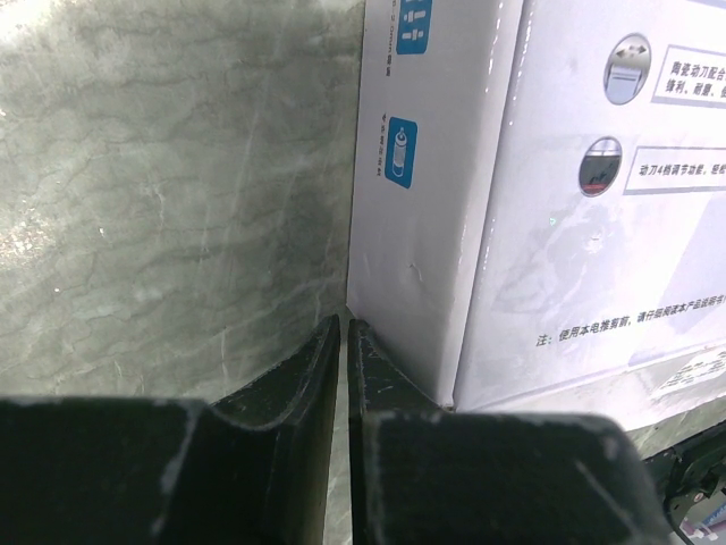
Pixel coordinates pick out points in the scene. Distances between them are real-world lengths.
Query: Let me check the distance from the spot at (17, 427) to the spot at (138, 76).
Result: 10.1 centimeters
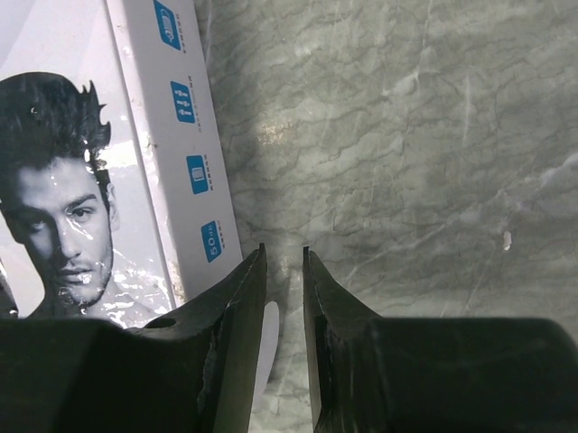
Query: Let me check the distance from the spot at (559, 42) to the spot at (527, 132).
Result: 3.6 centimeters
